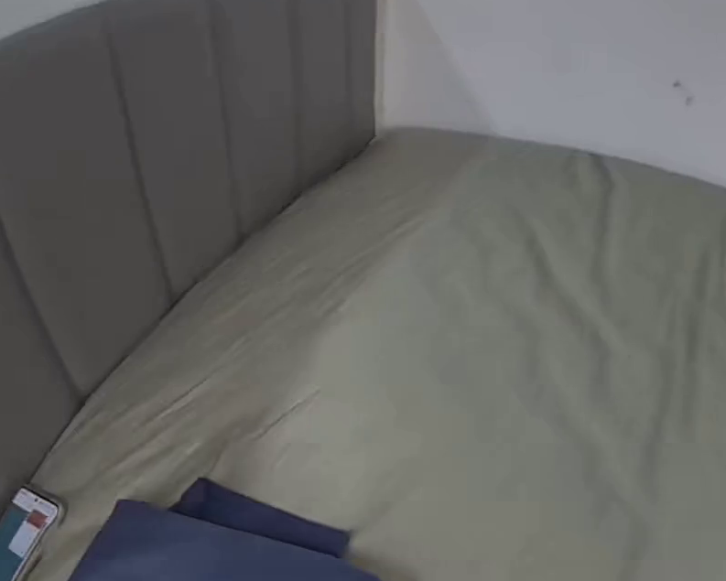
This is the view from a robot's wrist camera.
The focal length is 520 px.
**Question:** For this image, determine the depth of the spot at pixel [676, 543]. Use inches. Round it.
**Answer:** 12 inches

**Question:** If you stretched a string from the spot at pixel [276, 299] straight to the spot at pixel [109, 437], how long would it be? Use inches. Round it.
**Answer:** 9 inches

**Question:** Looking at this photo, what's the depth of the spot at pixel [276, 299]? Use inches. Round it.
**Answer:** 23 inches

**Question:** What distance separates the spot at pixel [135, 172] from the camera? Use inches. Round it.
**Answer:** 21 inches

**Question:** please estimate depth for the spot at pixel [109, 437]
Use inches. Round it.
**Answer:** 18 inches

**Question:** How far does the spot at pixel [711, 496] lie from the point of view of this shot? Use inches. Round it.
**Answer:** 13 inches

**Question:** How far into the scene is the spot at pixel [645, 321], counting from the camera? Use inches. Round it.
**Answer:** 20 inches

